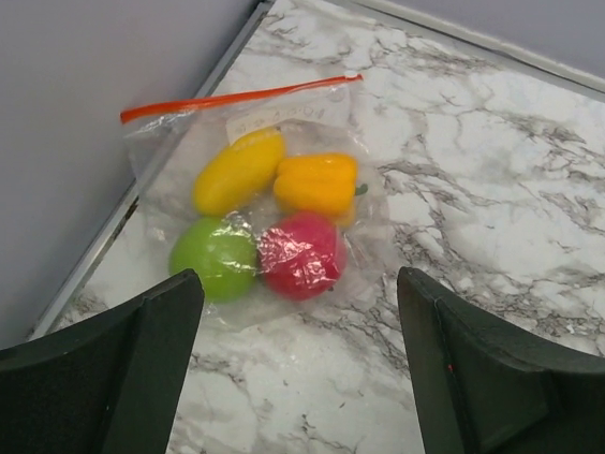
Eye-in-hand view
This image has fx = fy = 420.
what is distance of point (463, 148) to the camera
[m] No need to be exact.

0.48 m

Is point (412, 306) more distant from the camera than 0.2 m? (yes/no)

No

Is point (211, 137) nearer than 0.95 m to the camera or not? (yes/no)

Yes

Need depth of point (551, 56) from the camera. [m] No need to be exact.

0.54 m

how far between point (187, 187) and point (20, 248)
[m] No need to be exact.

0.16 m

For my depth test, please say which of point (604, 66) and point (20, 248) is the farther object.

Point (604, 66)

